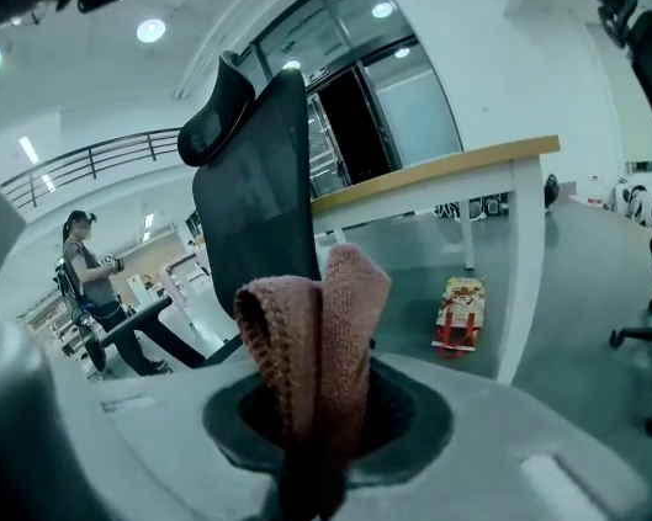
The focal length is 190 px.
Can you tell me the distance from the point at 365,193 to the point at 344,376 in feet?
0.887

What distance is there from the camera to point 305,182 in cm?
26.8

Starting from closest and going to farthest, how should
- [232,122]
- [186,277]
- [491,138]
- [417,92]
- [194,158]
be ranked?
[232,122], [194,158], [186,277], [491,138], [417,92]

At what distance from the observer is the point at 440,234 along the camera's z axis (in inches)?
67.20

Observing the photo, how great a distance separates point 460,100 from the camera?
1.472 meters

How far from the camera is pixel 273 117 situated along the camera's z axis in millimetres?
271

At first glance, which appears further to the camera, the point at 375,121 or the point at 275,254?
the point at 375,121

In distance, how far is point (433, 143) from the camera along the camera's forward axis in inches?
81.55

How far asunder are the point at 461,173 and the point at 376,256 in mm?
1638

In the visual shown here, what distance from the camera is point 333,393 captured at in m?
0.074

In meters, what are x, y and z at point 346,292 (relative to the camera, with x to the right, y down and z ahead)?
(0.009, 0.014, 0.081)

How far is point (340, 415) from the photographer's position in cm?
7.4

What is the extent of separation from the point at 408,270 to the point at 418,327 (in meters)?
0.596

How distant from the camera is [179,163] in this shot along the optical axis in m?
3.067

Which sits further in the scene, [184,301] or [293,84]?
[184,301]

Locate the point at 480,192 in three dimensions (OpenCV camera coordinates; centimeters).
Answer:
(22.9, -10.0, 21.9)

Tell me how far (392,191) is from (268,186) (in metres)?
0.214

